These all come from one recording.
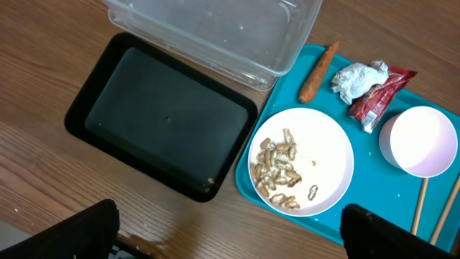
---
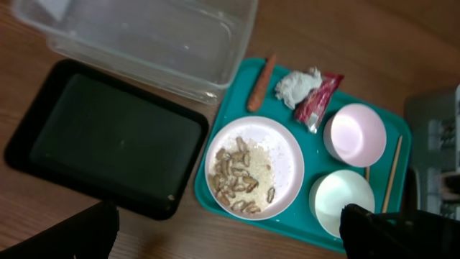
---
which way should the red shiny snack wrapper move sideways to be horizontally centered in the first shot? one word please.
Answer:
left
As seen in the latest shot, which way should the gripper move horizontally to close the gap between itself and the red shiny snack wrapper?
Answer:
right
